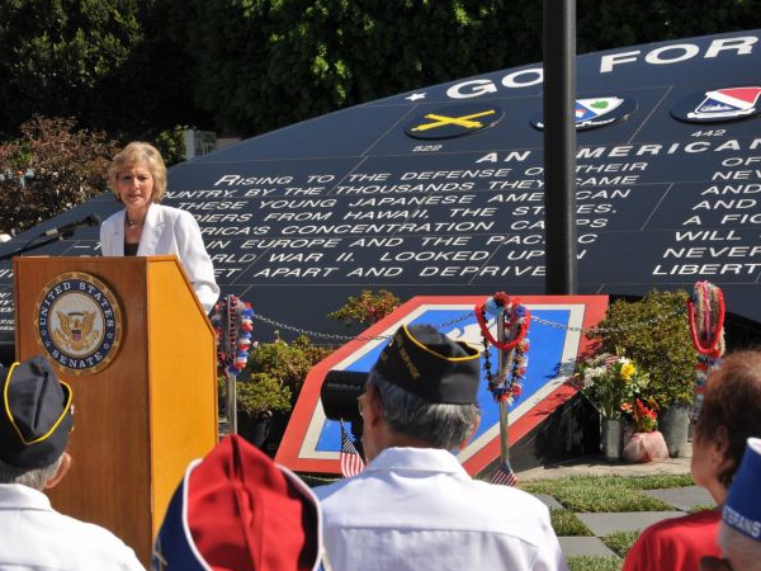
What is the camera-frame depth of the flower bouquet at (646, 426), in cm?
791.8
